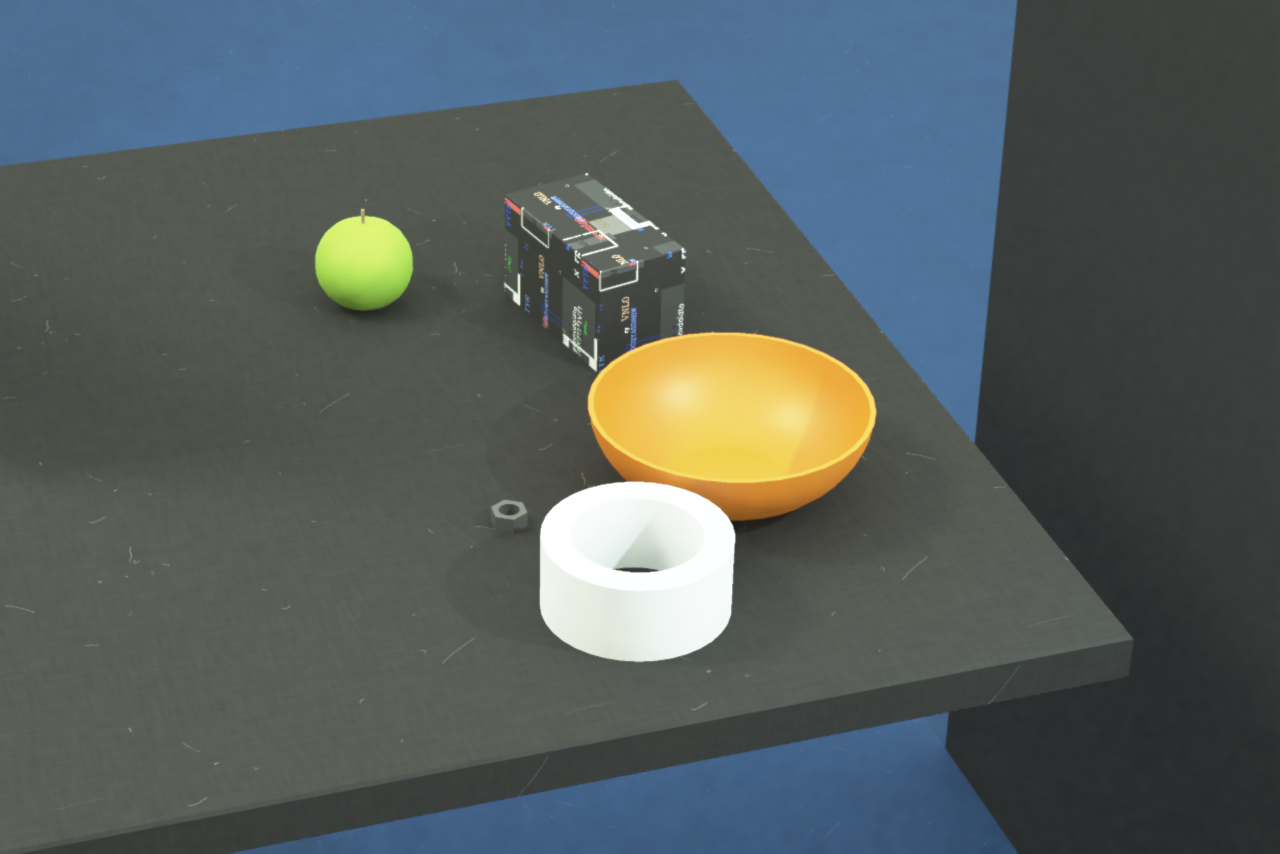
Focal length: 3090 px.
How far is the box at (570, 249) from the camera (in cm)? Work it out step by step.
Actual span ≈ 14.6 cm
Endpoints: (506, 194), (672, 337)
Span in pixels = √((672 - 506)² + (337 - 194)²) = 219 px
Distance from the camera = focal length · actual span / span in pixels = 3090 · 14.6 / 219 = 206.0 cm
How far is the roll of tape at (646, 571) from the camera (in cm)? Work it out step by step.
Actual span ≈ 10.7 cm
Endpoints: (540, 568), (732, 574)
Span in pixels = √((732 - 540)² + (574 - 568)²) = 192 px
Distance from the camera = focal length · actual span / span in pixels = 3090 · 10.7 / 192 = 172.2 cm
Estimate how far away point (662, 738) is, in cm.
167.0
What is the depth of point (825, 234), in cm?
366.5
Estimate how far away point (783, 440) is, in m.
1.902
